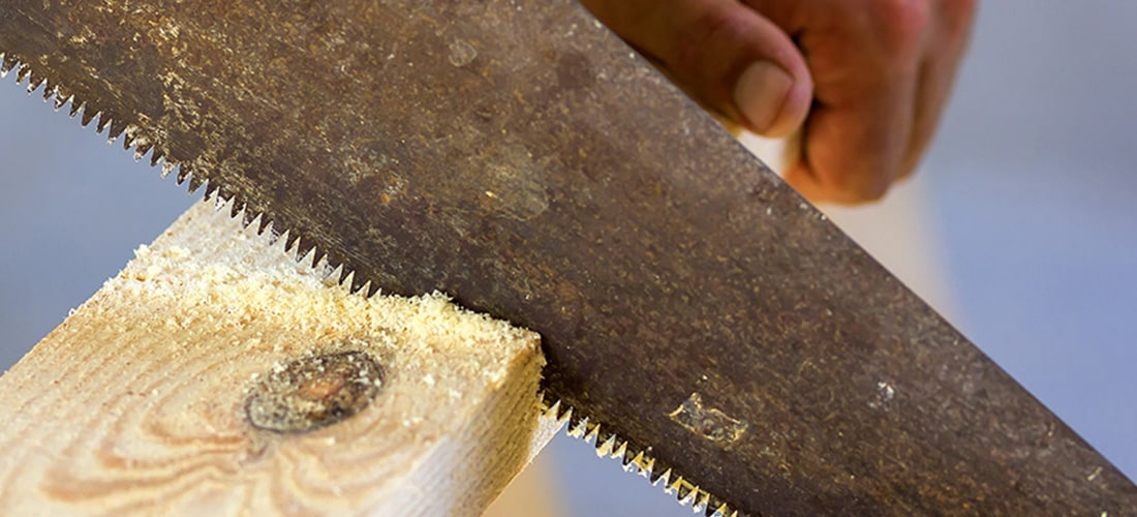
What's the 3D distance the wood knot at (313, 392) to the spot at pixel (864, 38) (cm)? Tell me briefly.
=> Approximately 12.1 centimetres.
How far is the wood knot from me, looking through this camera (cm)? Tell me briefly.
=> Somewhere near 26.7 centimetres.
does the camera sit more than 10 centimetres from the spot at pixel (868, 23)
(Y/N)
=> Y
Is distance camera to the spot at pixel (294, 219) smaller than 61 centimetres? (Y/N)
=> Y
